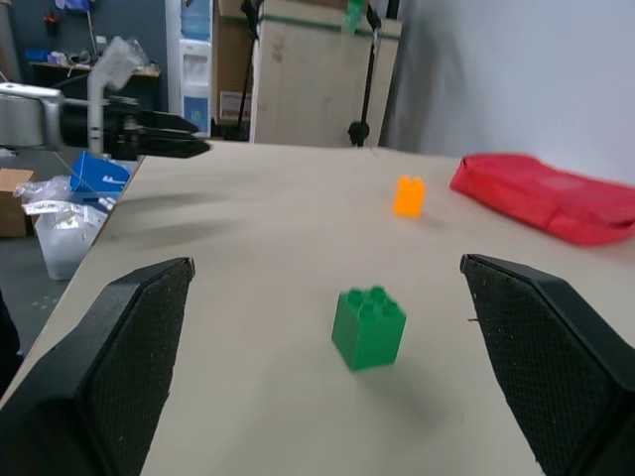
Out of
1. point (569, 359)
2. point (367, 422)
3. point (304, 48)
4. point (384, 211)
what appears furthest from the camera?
point (304, 48)

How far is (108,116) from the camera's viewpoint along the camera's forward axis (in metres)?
0.363

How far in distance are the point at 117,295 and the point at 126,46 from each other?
1.114 feet

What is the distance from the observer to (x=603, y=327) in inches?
2.52

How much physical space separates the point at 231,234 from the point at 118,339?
1.052 ft

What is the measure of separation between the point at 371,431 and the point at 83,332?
177 mm

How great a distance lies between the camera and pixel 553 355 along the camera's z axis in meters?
0.067

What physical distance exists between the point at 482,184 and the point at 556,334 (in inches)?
21.36

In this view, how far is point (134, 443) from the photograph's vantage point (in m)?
0.068

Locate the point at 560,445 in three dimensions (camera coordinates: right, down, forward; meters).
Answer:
(0.043, 0.036, 0.066)

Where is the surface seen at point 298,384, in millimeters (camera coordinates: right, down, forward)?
(-8, 86, 225)

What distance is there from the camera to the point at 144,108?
387 millimetres

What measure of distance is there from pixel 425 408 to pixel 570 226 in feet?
1.229

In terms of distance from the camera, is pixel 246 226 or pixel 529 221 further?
pixel 529 221

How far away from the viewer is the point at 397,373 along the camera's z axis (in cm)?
24.2

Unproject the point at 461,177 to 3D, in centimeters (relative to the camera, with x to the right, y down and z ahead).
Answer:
(23.3, -9.0, 60.2)

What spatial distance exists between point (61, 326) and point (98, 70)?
0.230m

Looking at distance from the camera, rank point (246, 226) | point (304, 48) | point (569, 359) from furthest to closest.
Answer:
1. point (304, 48)
2. point (246, 226)
3. point (569, 359)

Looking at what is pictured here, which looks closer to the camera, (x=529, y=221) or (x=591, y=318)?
(x=591, y=318)

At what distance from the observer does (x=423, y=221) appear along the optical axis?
0.479 m

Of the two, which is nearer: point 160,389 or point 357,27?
point 160,389

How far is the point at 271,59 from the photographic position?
3.630ft

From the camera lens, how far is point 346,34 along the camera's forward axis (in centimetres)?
113.7
